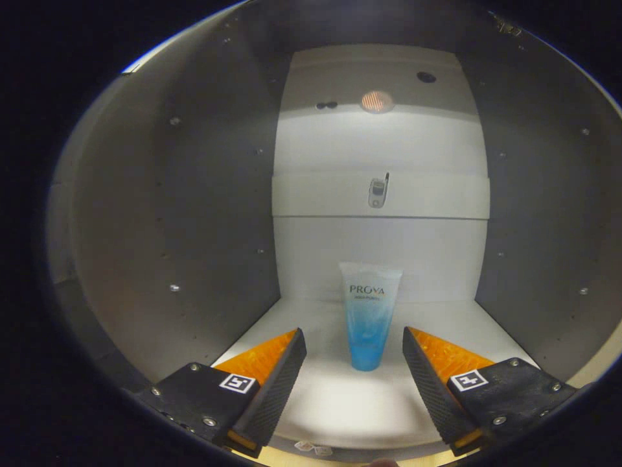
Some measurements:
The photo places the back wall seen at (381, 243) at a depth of 29.2 centimeters.
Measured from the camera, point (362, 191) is 28.9 centimeters away.
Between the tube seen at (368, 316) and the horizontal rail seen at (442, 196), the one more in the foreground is the tube.
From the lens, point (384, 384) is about 14.2 centimeters away.
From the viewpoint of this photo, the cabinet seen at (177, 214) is 16.2 centimeters away.
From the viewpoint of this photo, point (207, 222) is 20.3 centimeters away.
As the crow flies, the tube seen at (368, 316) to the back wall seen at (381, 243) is 15.9 centimeters.
